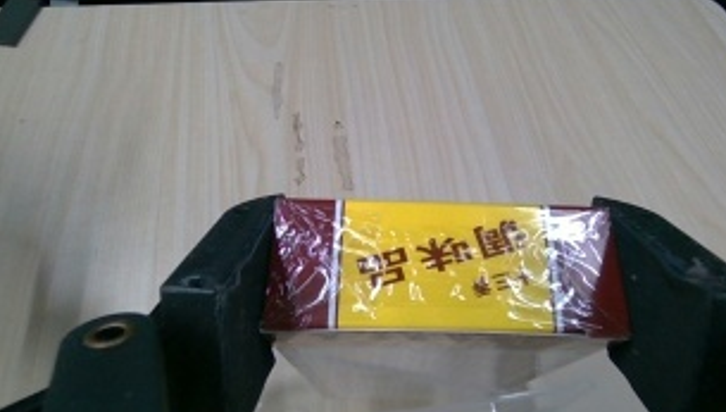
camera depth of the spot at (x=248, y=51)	0.341 meters
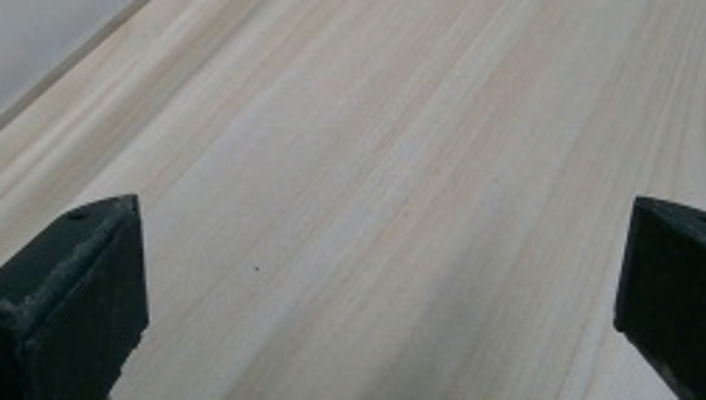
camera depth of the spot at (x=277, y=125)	0.167 meters
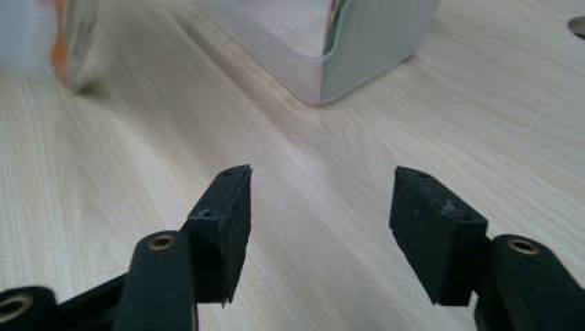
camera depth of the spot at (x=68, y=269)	0.173 meters
